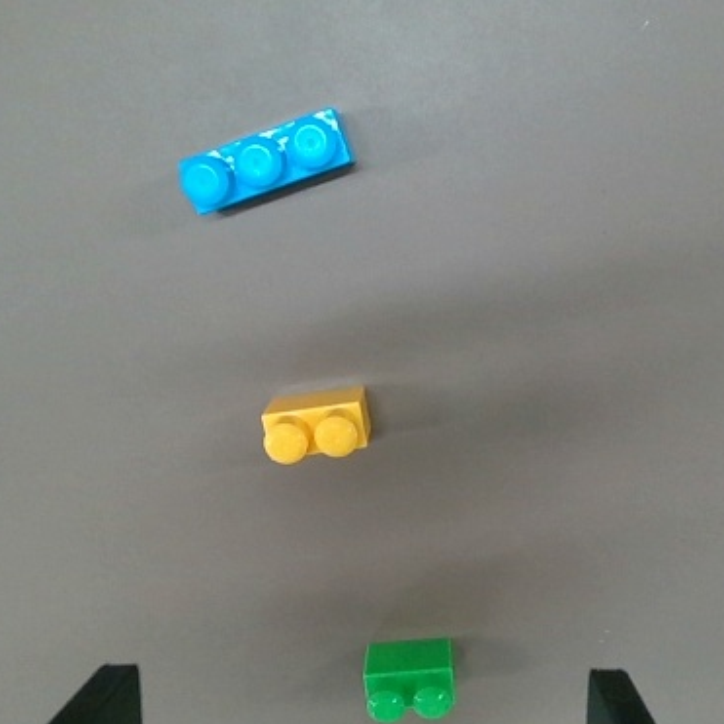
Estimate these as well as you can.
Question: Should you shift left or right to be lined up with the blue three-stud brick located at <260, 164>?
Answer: It's left for the blue three-stud brick located at <260, 164>.

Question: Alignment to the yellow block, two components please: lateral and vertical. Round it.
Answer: Translate 4 centimeters to the left and 2 centimeters up.

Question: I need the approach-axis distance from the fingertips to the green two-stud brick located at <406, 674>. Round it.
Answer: That'd be 35 centimeters.

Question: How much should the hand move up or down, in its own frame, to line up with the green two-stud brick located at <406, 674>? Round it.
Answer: In the end effector's frame, the vertical correction needed to align with the green two-stud brick located at <406, 674> is 16 centimeters down.

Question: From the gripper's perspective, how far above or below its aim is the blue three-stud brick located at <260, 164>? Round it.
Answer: 17 centimeters up in the wrist view.

